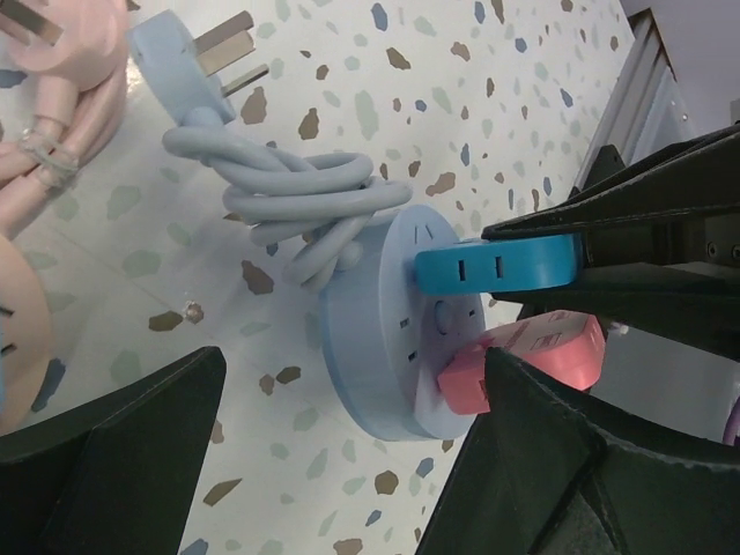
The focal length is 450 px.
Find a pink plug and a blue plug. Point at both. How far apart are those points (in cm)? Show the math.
Pink plug: pixel (561, 341), depth ≈ 14.7 cm
Blue plug: pixel (468, 266), depth ≈ 15.1 cm
Difference in the image plane ≈ 3.9 cm
Depth difference = 15.1 - 14.7 = 0.4 cm
Total distance = √(difference in the image plane² + depth difference²) = √(3.9² + 0.4²) = 3.9 cm
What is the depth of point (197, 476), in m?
0.125
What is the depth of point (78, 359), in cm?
17.4
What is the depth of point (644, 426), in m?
0.082
